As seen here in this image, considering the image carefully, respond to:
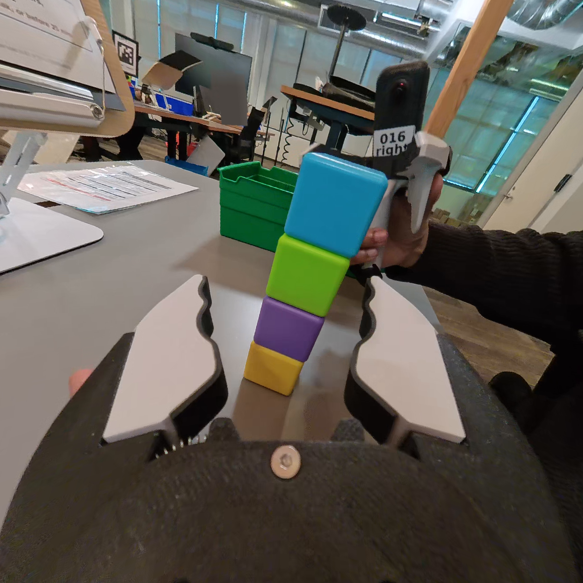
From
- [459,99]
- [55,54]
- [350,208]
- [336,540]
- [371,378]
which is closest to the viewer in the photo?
[336,540]

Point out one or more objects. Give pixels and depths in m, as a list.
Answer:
- grey table (128, 285): 0.260 m
- clipboard stand (121, 114): 0.280 m
- printed sheet (106, 185): 0.468 m
- green bin (250, 201): 0.375 m

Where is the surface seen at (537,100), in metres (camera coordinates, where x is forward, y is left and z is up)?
(4.168, -4.095, 3.181)

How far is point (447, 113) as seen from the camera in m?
2.243

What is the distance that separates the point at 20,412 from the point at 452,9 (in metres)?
5.110

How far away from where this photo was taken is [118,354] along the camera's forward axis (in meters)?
0.078

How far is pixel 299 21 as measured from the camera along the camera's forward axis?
4840mm

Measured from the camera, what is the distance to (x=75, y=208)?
36.4cm

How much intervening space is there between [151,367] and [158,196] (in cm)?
51.3

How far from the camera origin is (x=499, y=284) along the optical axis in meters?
0.304

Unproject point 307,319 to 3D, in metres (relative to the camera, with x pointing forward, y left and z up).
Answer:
(0.156, -0.010, -0.017)

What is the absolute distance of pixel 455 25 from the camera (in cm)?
302.9

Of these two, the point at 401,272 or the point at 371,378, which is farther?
the point at 401,272

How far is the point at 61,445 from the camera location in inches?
2.19

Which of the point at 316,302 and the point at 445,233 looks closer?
the point at 316,302

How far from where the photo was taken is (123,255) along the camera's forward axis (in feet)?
0.984

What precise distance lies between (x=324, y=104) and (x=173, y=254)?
5.088ft

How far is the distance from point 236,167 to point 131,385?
1.408ft
